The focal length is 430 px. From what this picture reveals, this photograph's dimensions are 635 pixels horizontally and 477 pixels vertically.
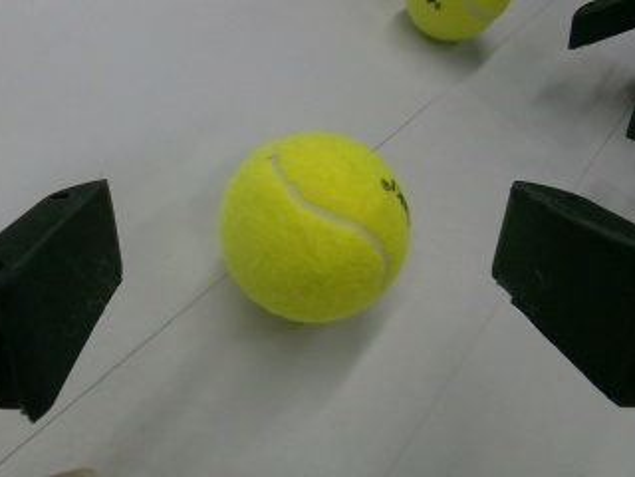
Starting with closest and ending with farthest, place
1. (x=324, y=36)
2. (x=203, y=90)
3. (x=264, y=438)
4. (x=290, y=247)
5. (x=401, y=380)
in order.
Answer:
(x=290, y=247), (x=264, y=438), (x=401, y=380), (x=203, y=90), (x=324, y=36)

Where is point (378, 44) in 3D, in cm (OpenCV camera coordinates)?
(3.8, -12.5, 28.1)

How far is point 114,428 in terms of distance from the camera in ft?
0.44

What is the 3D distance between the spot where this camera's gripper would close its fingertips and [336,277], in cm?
2.7

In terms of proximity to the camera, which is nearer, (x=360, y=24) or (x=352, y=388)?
(x=352, y=388)

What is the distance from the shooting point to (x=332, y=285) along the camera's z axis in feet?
0.42

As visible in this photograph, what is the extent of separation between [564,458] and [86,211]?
19.0 cm

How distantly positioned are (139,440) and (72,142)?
132mm

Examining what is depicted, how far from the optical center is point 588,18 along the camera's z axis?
0.889ft

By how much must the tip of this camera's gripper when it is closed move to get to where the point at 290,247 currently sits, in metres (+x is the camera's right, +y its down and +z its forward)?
(-0.003, 0.007, 0.016)

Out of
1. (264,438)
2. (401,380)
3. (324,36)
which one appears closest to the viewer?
(264,438)

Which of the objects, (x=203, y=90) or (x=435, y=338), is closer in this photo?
(x=435, y=338)

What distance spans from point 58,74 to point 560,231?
0.23 m

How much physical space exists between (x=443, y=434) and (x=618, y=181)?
20.0 centimetres

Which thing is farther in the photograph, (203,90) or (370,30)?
(370,30)

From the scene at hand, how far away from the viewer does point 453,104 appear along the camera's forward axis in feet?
0.88

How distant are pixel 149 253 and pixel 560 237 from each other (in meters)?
0.14

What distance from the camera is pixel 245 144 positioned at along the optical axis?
0.21 m

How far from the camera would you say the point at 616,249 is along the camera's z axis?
7.3 centimetres

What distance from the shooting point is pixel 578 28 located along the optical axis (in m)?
0.28

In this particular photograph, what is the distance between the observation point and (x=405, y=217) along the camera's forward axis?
14.2cm

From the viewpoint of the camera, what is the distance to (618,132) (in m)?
0.30

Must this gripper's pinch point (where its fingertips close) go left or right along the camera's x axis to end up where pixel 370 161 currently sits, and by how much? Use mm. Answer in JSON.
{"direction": "right", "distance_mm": 21}

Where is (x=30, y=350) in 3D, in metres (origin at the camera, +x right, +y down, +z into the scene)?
(-0.045, 0.018, 0.063)

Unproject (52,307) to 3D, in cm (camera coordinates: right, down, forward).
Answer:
(-4.5, 1.2, 6.9)

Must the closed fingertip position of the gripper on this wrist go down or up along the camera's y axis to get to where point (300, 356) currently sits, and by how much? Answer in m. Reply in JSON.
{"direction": "down", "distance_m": 0.049}

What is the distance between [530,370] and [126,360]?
0.535ft
